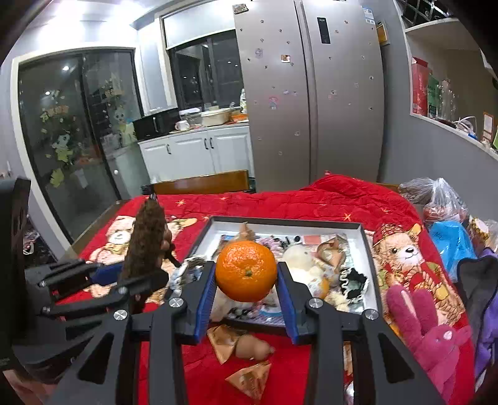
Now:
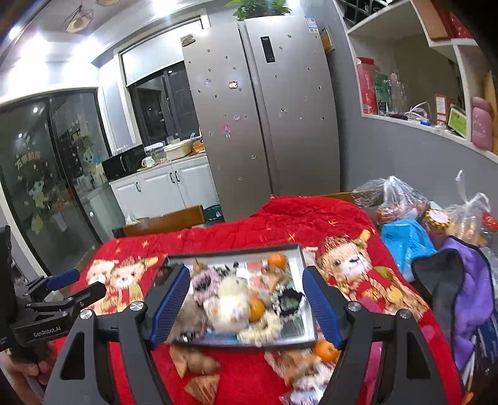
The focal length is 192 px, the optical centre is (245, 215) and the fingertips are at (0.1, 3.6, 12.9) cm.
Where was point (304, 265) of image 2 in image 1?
[367, 247]
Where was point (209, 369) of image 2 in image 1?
[261, 355]
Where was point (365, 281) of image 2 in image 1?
[418, 273]
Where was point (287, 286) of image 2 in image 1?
[347, 266]
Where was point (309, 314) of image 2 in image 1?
[370, 298]
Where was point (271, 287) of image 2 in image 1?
[335, 264]
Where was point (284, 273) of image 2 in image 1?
[345, 252]
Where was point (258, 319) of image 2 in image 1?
[323, 298]
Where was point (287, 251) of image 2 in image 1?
[347, 229]
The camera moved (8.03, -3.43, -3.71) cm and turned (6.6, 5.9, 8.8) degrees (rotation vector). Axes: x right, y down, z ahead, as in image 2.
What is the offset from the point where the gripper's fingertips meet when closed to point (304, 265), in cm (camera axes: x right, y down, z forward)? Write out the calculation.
Same point in image 1: (367, 247)
Lens distortion: too large to triangulate
Estimated depth: about 32.9 cm
Right of the camera: about 10.9 cm
Down from the camera: about 9.2 cm
From the fingertips = (right, down, depth) - fingertips = (10.9, 9.2, 32.9) - (0.1, 3.6, 12.9) = (10.8, 5.6, 20.0) cm
Between the fingers? no
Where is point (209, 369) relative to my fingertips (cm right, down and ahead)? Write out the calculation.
Same point in image 1: (261, 355)
Lens distortion: too large to triangulate
Estimated depth: about 20.4 cm
Right of the camera: about -5.1 cm
Down from the camera: about 22.0 cm
From the fingertips = (right, down, depth) - fingertips = (-5.1, 22.0, 20.4) - (0.1, 3.6, 12.9) = (-5.2, 18.4, 7.5) cm
Between the fingers? no
